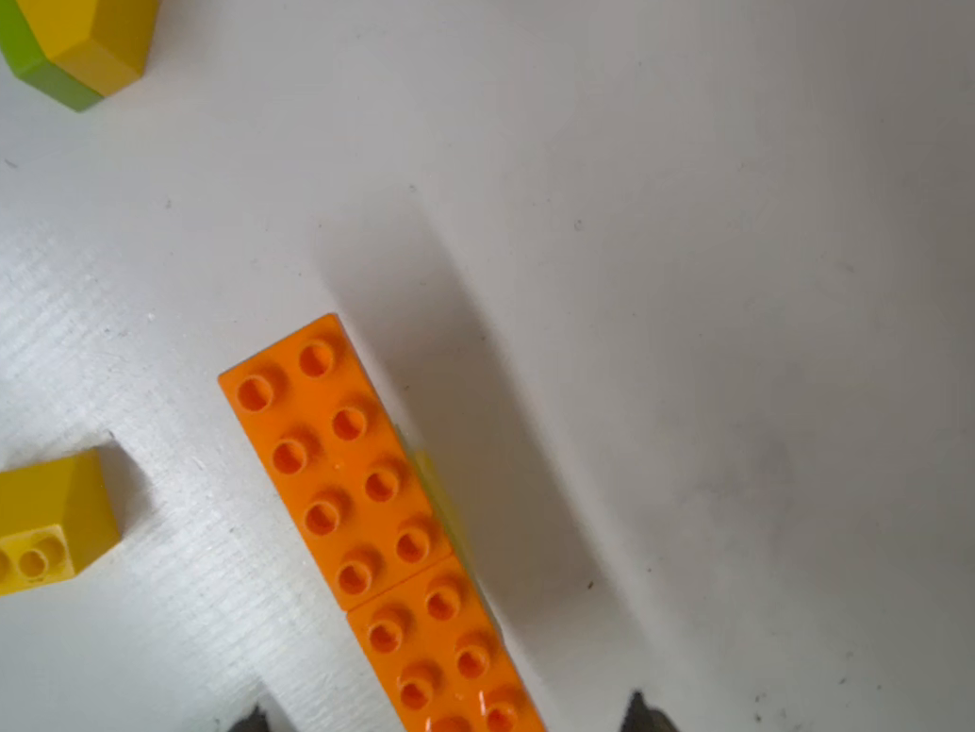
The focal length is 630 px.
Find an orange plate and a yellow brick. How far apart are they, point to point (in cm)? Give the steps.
Orange plate: pixel (426, 631), depth: about 16.1 cm
Yellow brick: pixel (37, 533), depth: about 18.2 cm
Gap across the image: about 11.4 cm
Depth gap = 18.2 - 16.1 = 2.1 cm
Total distance = sqrt(gap across the image^2 + depth gap^2) = sqrt(11.4^2 + 2.1^2) = 11.6 cm
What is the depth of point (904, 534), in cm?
23.2
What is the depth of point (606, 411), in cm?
21.9
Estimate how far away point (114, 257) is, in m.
0.202
